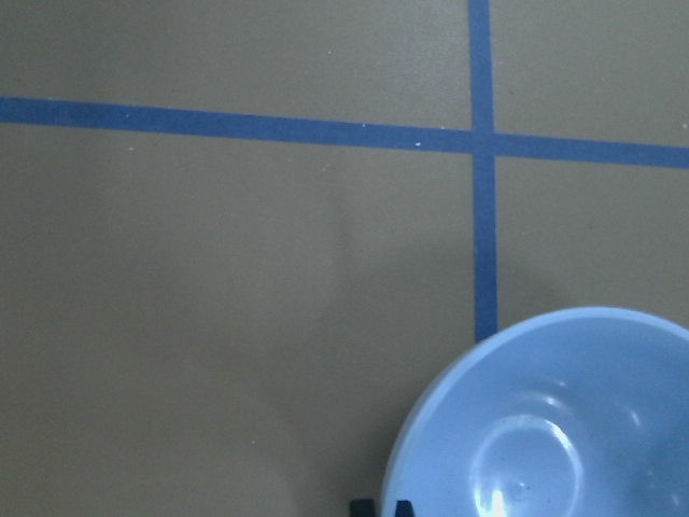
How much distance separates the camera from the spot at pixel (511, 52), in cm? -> 23.0 cm
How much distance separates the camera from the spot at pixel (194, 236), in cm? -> 20.8 cm
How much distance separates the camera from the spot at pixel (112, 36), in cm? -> 21.2 cm
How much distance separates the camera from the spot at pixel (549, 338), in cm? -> 18.2 cm
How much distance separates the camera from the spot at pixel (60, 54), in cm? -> 20.8 cm
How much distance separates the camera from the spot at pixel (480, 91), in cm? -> 22.8 cm
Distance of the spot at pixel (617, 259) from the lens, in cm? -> 22.7 cm
